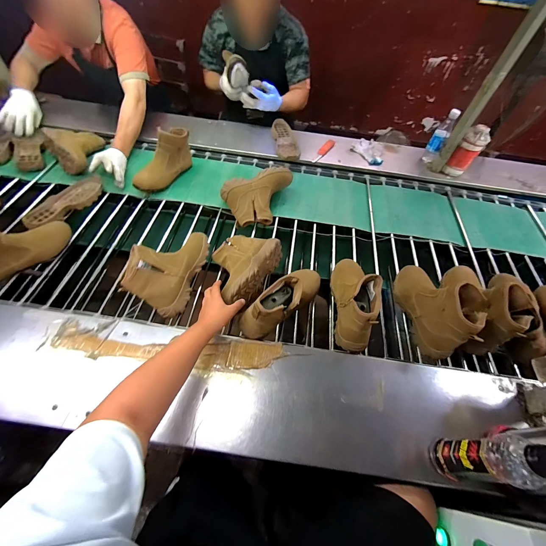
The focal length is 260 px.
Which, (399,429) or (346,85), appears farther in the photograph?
(346,85)

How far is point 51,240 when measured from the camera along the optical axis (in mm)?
760

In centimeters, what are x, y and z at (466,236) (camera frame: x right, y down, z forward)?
(73.2, -13.9, 100.0)

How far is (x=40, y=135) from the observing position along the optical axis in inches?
40.05

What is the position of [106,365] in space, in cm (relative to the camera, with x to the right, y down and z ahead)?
(-38.2, 21.3, 60.8)

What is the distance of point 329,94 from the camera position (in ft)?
7.261

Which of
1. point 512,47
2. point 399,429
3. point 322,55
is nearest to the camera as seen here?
point 399,429

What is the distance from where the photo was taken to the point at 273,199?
3.340ft

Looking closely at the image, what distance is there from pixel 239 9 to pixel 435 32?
158.8 cm

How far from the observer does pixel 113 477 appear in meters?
0.271

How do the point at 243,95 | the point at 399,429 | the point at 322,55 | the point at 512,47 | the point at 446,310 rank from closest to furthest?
the point at 399,429 < the point at 446,310 < the point at 512,47 < the point at 243,95 < the point at 322,55

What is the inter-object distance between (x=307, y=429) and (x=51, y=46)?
170.6cm

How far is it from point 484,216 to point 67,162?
1634mm

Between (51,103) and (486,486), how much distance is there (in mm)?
1992

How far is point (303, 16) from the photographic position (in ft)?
5.939

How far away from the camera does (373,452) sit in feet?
1.830

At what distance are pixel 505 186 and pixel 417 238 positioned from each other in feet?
1.992

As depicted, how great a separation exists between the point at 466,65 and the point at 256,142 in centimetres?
192.6

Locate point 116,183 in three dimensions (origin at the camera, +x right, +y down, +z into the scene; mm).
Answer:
(-566, -323, 958)

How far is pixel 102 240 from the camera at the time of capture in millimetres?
1111

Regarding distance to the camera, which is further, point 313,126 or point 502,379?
point 313,126

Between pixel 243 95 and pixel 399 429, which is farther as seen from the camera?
pixel 243 95

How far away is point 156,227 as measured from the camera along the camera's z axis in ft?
3.624
